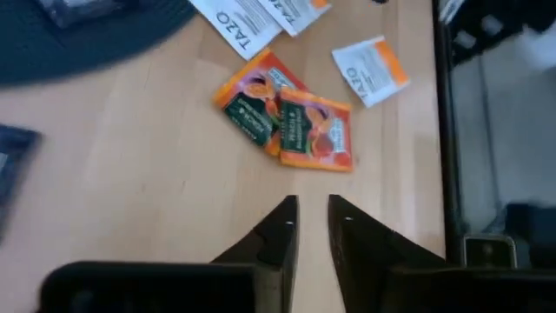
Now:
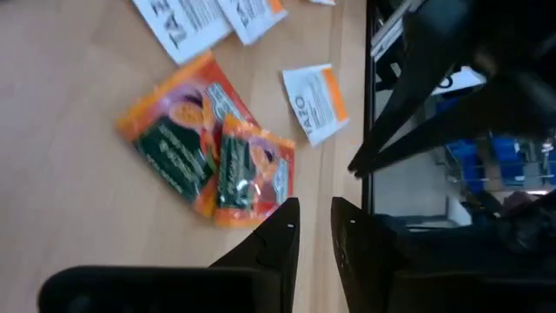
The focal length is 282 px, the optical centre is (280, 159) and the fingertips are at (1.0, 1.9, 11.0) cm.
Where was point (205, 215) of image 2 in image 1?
[273, 155]
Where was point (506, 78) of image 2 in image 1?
out of view
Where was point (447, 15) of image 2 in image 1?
out of view
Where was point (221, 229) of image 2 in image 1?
[288, 167]
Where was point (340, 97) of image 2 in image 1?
[397, 63]
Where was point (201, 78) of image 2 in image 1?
[263, 66]
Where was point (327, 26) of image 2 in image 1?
[377, 5]
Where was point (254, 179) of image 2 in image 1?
[311, 131]
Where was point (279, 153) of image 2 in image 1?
[333, 113]
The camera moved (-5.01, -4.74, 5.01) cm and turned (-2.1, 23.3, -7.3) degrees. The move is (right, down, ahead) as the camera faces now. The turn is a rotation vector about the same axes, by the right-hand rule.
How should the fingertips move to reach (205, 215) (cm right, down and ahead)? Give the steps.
Same point in image 1: (273, 155)
Lens distortion: small
With the camera's turn undone = (273, 155) rotated by (2.1, -23.3, 7.3) degrees = (152, 135)
Disparity in y = 135 - 215 = -80 px
Pixels from centre = 135 - 159 = -24 px
Depth = (focal length * move down - pixels from centre * move ahead) / disparity = (282 * (-4.74) - (-24) * 5.01) / (-80) = (-1336.68 - (-120.24)) / (-80) = -1216.44 / (-80) = 15.2 cm
Right of the camera = (x - centre x) * depth / focal length = (205 - 280) * 15.2 / 282 = -4.0 cm
Down from the camera = (y - centre y) * depth / focal length = (215 - 159) * 15.2 / 282 = 3.0 cm
Offset = (right, down, depth) - fingertips = (-4.0, 3.0, 15.2) - (1.0, 1.9, 11.0) = (-5.0, 1.1, 4.2) cm
Would the fingertips close on that exact spot? no
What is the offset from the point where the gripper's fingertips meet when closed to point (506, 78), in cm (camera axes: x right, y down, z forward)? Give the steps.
Same point in image 1: out of view, so can't triangulate
Depth by eye ~ 10.3 cm
Right of the camera ~ 8.4 cm
Down from the camera ~ -3.0 cm
Offset = (right, down, depth) - fingertips = (8.4, -3.0, 10.3) - (1.0, 1.9, 11.0) = (7.4, -4.9, -0.7) cm
Would the fingertips close on that exact spot? no
